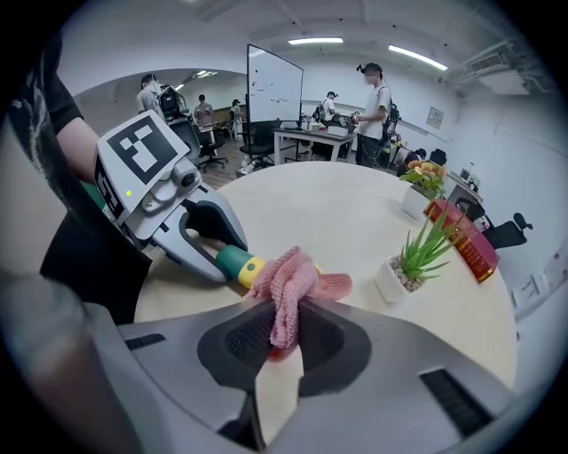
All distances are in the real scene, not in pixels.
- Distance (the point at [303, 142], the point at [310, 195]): 2.85 m
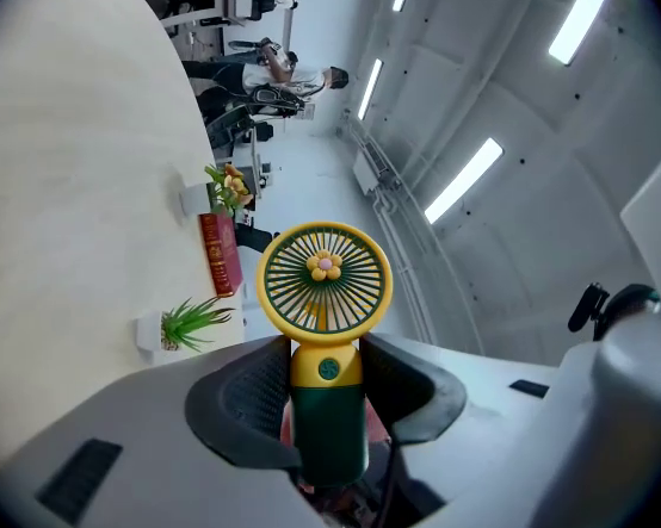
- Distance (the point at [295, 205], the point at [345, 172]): 1.66 m
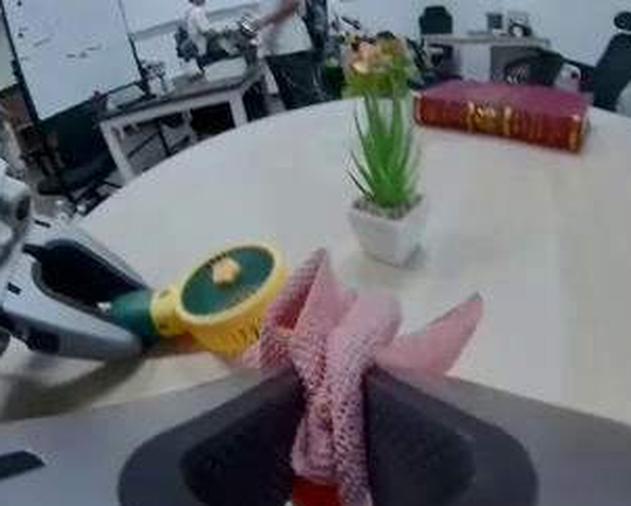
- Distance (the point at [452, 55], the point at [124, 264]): 5.10 m
